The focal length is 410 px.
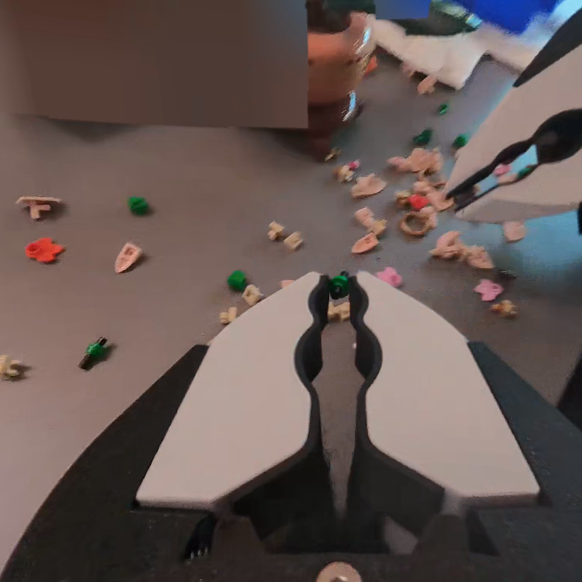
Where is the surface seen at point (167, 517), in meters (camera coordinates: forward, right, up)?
(0.063, -0.018, -0.034)

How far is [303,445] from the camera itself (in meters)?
0.071

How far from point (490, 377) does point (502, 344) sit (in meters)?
0.162

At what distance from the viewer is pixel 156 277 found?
22.9 cm

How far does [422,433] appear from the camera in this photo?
0.070 metres

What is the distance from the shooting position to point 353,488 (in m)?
0.175

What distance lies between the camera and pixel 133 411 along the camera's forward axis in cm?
8.2

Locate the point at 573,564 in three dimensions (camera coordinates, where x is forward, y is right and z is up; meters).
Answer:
(0.049, 0.038, -0.037)

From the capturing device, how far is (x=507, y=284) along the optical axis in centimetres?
24.5

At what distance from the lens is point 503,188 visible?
185 millimetres

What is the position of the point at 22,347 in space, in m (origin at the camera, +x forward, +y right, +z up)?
(0.203, -0.120, -0.026)

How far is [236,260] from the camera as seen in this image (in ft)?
0.783

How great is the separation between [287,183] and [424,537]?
0.247 meters

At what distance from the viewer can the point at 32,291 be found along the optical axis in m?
0.219
